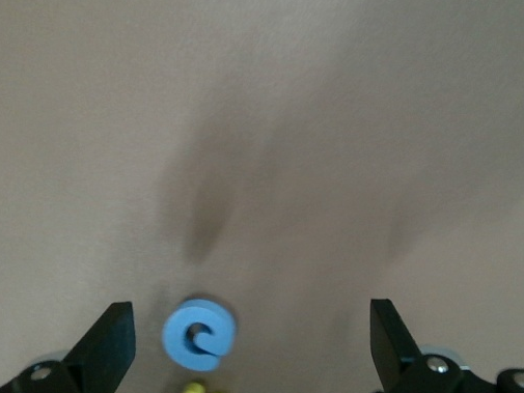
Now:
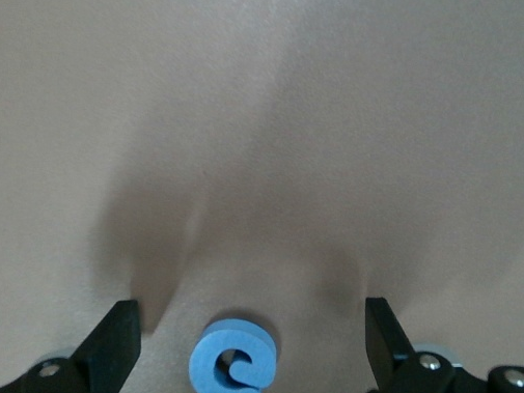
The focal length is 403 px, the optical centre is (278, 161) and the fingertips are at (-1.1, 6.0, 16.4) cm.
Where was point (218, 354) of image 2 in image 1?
[188, 325]
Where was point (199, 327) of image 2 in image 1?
[175, 302]
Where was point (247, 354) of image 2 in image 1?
[210, 328]
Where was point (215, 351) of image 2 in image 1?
[185, 322]
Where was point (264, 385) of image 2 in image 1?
[221, 353]
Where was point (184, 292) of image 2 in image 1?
[165, 274]
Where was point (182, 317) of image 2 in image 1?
[160, 294]
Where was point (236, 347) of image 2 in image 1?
[201, 322]
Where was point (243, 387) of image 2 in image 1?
[204, 353]
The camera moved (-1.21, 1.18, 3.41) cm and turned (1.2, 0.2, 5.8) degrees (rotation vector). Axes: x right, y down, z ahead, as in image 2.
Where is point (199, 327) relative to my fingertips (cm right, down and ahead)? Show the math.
In image 1: (175, 302)
Lens distortion: small, but the shift is too small to rely on once the turn is undone
Depth ≈ 15.2 cm
Right of the camera = (x - centre x) × depth / focal length = (199 - 278) × 15.2 / 403 = -3.0 cm
Down from the camera = (y - centre y) × depth / focal length = (327 - 161) × 15.2 / 403 = 6.3 cm
Offset = (right, down, depth) - fingertips = (-3.0, 6.3, 15.2) - (-1.1, 6.0, 16.4) = (-1.9, 0.3, -1.2) cm
Would the fingertips close on that exact spot? yes
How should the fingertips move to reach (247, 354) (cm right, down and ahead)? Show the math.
In image 1: (210, 328)
Lens distortion: small
Corrected for the turn = (210, 328) rotated by (-1.2, -0.2, -5.8) degrees = (226, 344)
Disparity in x = 226 - 247 = -21 px
Pixels from centre = 226 - 278 = -52 px
Depth = (focal length × move right - pixels from centre × move ahead) / disparity = (403 × (-1.21) - (-52) × 3.41) / (-21) = (-487.63 - (-177.32)) / (-21) = -310.31 / (-21) = 14.8 cm
Right of the camera = (x - centre x) × depth / focal length = (247 - 278) × 14.8 / 403 = -1.1 cm
Down from the camera = (y - centre y) × depth / focal length = (354 - 161) × 14.8 / 403 = 7.1 cm
Offset = (right, down, depth) - fingertips = (-1.1, 7.1, 14.8) - (-1.1, 6.0, 16.4) = (0.0, 1.1, -1.6) cm
Would the fingertips close on that exact spot? yes
